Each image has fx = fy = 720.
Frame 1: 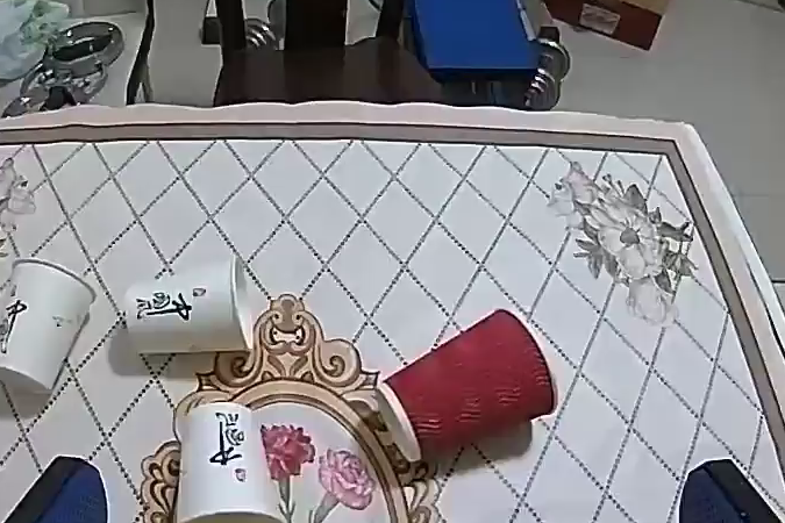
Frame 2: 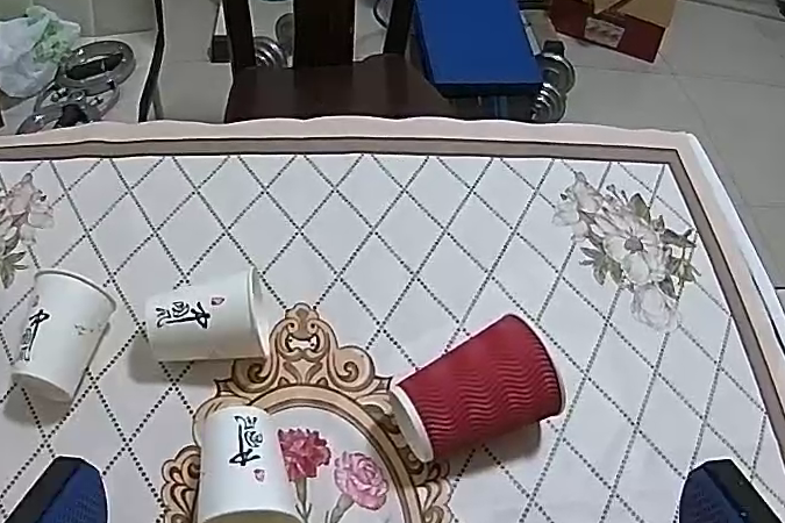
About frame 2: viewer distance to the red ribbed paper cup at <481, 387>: 0.498 m
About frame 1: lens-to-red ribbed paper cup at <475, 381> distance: 0.483 m
